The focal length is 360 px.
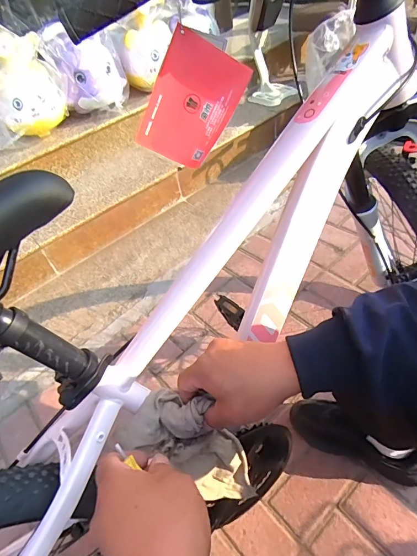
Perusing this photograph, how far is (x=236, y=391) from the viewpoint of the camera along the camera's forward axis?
34.4cm

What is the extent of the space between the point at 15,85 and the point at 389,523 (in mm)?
1540

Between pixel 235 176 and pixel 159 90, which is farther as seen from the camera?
pixel 235 176

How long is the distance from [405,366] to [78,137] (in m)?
1.327

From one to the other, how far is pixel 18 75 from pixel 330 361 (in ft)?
4.344

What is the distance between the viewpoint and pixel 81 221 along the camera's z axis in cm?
120.4

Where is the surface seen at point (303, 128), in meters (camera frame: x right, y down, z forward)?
(0.102, -0.161, 0.382)

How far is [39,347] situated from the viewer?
310mm

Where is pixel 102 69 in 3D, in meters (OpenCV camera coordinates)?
(-0.378, -0.747, 1.271)

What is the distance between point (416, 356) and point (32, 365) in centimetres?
102.0

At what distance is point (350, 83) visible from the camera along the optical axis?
1.220 feet

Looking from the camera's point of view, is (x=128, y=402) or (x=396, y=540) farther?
(x=396, y=540)

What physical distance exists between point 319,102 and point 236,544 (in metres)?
0.763

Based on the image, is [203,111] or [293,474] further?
[293,474]

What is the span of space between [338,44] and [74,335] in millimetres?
1350

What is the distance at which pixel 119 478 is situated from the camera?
281 millimetres

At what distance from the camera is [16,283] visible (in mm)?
1195

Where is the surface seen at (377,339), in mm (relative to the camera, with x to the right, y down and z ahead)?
(147, 54, 311)

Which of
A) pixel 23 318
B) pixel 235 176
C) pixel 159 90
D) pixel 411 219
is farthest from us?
pixel 235 176

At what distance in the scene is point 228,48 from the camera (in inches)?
65.16

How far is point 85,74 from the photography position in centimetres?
124.3

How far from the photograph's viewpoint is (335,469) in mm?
744

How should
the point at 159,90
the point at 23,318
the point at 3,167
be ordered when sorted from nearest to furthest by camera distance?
the point at 23,318, the point at 159,90, the point at 3,167
